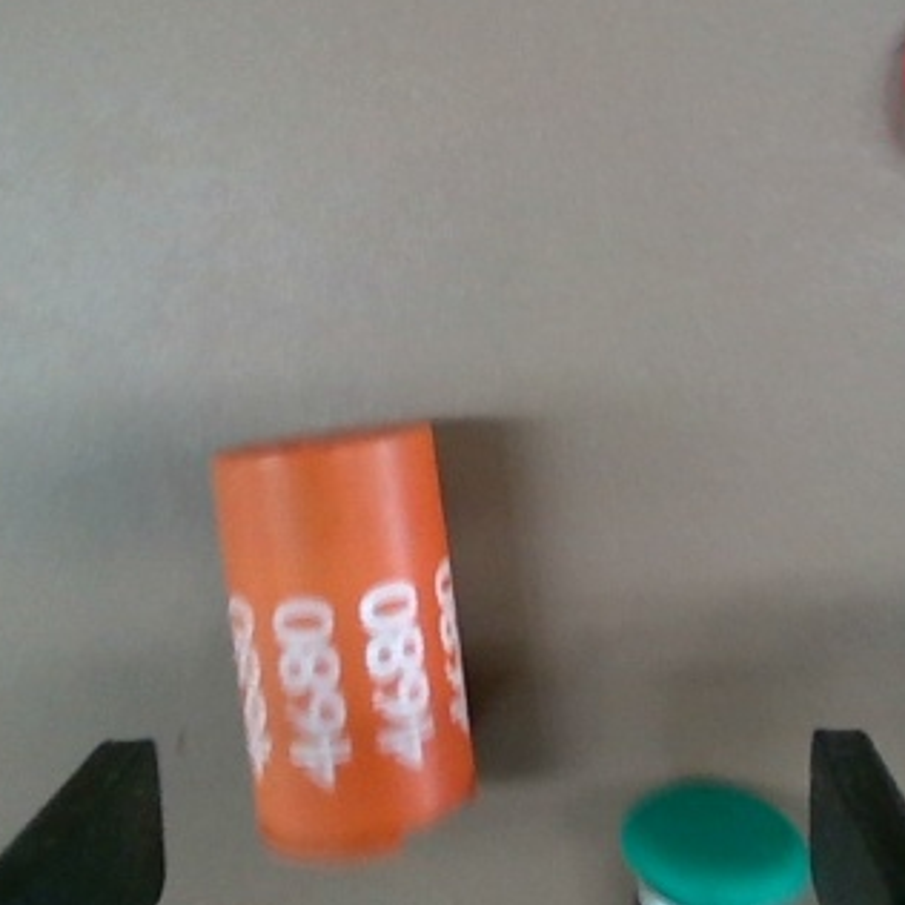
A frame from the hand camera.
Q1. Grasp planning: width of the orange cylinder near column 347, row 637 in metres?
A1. 0.043 meters

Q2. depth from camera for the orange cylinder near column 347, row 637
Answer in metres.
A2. 0.212 meters

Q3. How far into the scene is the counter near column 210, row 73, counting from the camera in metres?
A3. 0.249 meters

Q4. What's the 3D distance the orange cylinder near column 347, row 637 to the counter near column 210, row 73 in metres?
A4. 0.129 meters

